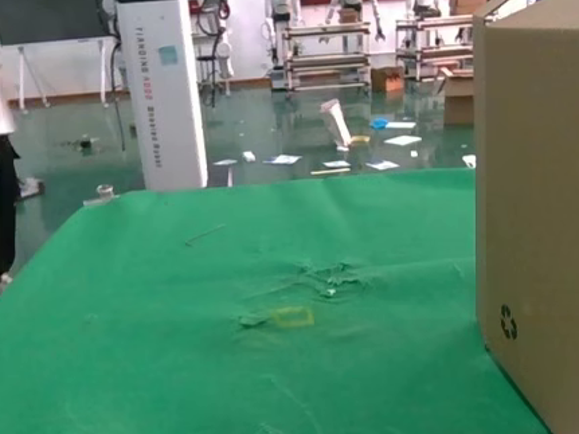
Query: Please report the distance between the lens and pixel <36, 27>.
a) 796.6cm b) 178.9cm c) 294.4cm d) 484.2cm
Result: d) 484.2cm
Query: What distance is pixel <104, 284> from the camera at?
a) 55.3cm b) 88.1cm c) 140.5cm d) 34.7cm
Result: a) 55.3cm
Query: Say the depth of pixel <245, 266>.
a) 57.3cm b) 34.7cm
Result: a) 57.3cm
Query: What's the distance between pixel <36, 27> and pixel <282, 164>?
a) 298.1cm b) 506.8cm
Result: a) 298.1cm
Query: In this picture, how far from the camera is pixel <173, 430>?
a) 89.1cm b) 56.0cm c) 35.2cm d) 22.2cm
Result: c) 35.2cm
Query: what is distance of pixel <297, 328> to the camera
a) 46.0cm b) 27.4cm
Result: a) 46.0cm
Query: Which one is closer to the lens, pixel <282, 164> or pixel <243, 24>, in this image?
a) pixel <243, 24> b) pixel <282, 164>
Result: b) pixel <282, 164>
